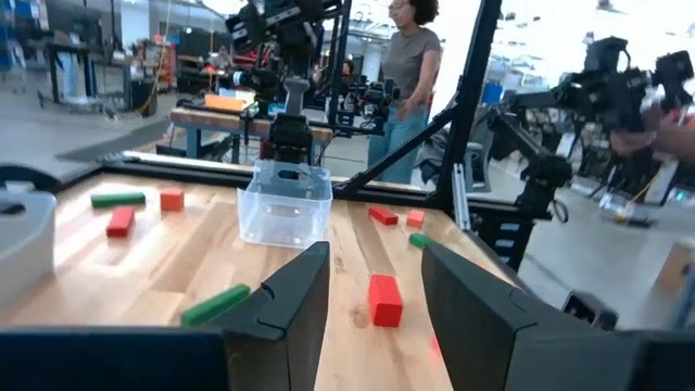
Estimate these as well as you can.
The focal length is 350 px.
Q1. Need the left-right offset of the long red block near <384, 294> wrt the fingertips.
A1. My estimate is 2.8cm right.

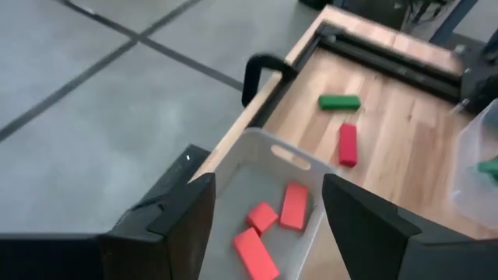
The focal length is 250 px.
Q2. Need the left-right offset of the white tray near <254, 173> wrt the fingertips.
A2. My estimate is 0.5cm left.

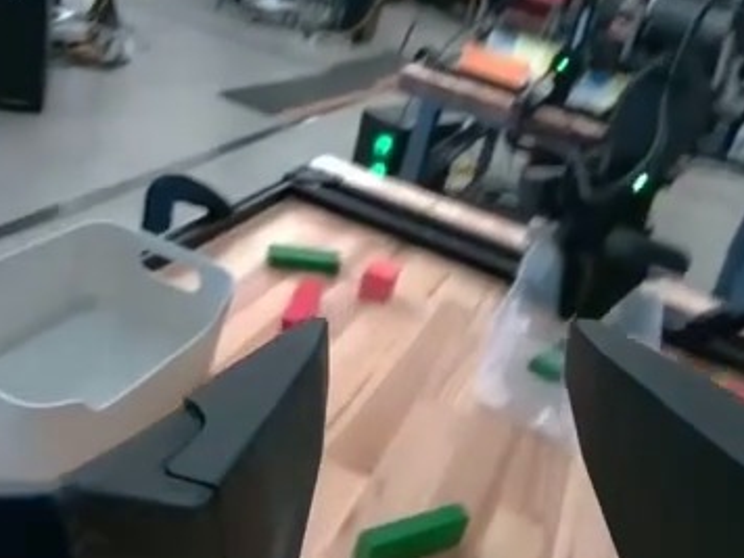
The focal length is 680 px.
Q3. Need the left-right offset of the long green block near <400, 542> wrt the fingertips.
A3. My estimate is 0.9cm left.

